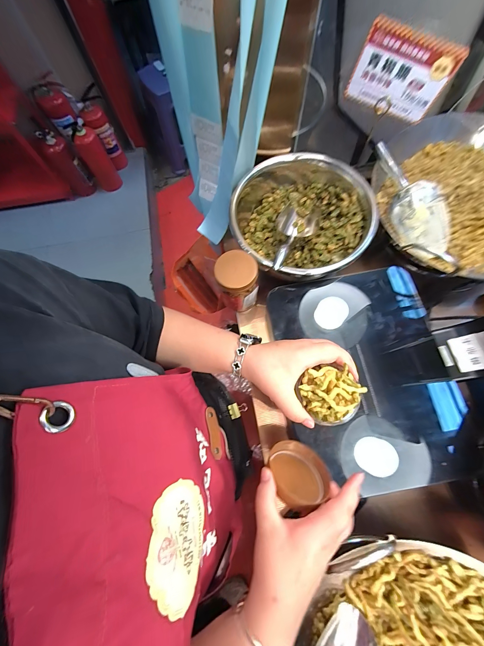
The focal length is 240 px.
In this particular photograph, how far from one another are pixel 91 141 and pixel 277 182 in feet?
3.693

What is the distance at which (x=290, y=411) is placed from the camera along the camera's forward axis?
0.295 metres

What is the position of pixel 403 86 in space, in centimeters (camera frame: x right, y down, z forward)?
(24.9, -36.5, 37.7)

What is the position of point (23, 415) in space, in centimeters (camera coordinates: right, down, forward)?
(-13.4, 5.6, 15.0)

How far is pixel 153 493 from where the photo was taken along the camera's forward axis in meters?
0.202

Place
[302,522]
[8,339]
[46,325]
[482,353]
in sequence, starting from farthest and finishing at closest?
[482,353], [302,522], [46,325], [8,339]

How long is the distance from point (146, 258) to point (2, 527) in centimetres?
166.1

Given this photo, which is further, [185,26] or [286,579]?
[185,26]

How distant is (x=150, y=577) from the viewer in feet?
0.581

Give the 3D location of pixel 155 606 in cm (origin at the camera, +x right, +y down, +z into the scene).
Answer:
(-6.1, 20.0, 17.3)

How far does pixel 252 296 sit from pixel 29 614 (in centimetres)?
44.1

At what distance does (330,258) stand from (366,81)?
0.911ft

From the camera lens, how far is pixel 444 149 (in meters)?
0.495

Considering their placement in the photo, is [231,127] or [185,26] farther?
[231,127]

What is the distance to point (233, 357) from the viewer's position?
0.317 m

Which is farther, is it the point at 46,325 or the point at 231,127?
the point at 231,127

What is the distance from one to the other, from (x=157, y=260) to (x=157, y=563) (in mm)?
1592

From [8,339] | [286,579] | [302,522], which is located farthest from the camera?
[302,522]

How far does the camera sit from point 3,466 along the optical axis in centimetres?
14.4

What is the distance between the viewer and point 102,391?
19.4 cm

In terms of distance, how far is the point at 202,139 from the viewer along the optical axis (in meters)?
0.447

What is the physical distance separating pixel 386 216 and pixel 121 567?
63.9 centimetres

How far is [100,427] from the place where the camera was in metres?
0.185
